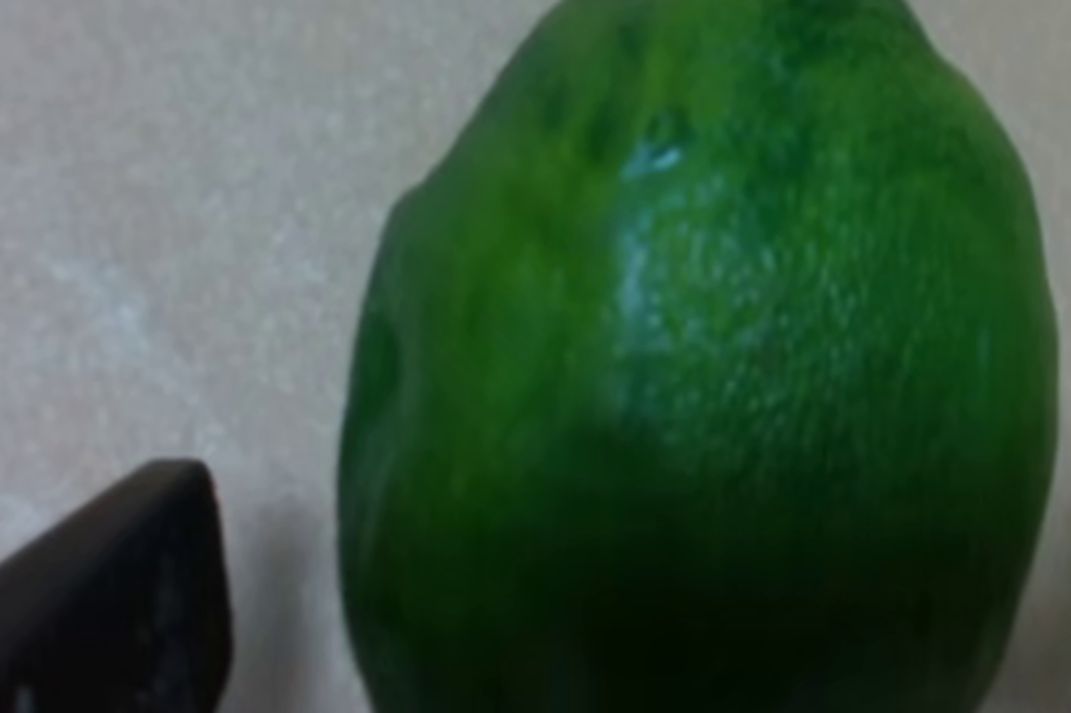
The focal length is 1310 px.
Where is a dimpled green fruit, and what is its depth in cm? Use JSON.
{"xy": [699, 430], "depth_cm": 9.1}
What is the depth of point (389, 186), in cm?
14.8
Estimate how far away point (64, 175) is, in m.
0.148
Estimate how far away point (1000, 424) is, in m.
0.100
